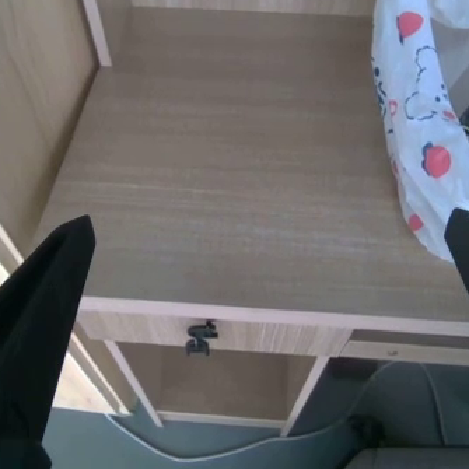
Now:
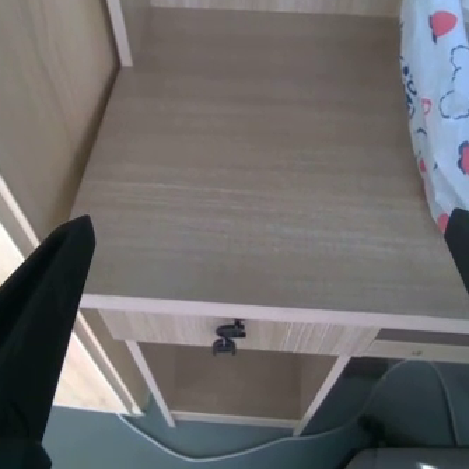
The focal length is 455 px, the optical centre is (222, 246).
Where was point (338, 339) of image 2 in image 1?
[312, 340]
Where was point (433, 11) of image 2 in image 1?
[400, 12]
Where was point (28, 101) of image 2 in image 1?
out of view
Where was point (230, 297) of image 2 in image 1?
[201, 298]
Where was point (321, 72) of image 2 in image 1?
[300, 72]
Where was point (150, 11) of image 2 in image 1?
[131, 11]
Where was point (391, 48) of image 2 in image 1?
[367, 48]
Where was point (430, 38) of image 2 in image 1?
[397, 39]
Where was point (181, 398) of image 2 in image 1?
[167, 398]
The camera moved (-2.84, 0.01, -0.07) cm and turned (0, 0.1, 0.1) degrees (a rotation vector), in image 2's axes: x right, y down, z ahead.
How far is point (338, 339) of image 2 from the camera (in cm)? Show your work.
Same point in image 1: (312, 340)
Lens distortion: small
Corrected for the turn = (312, 340) rotated by (0, -0.1, -0.1) degrees = (311, 340)
Disparity in x = 311 − 338 = -27 px
Pixels from centre = 311 − 222 = 89 px
Depth = (focal length × move right − pixels from centre × move ahead) ÷ disparity = (455 × (-2.84) − 89 × (-0.07)) ÷ (-27) = (-1292.2 − (-6.23)) ÷ (-27) = -1285.97 ÷ (-27) = 47.6 cm
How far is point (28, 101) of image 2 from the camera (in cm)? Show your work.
Same point in image 1: out of view, so can't triangulate
Estimated depth ≈ 40.2 cm
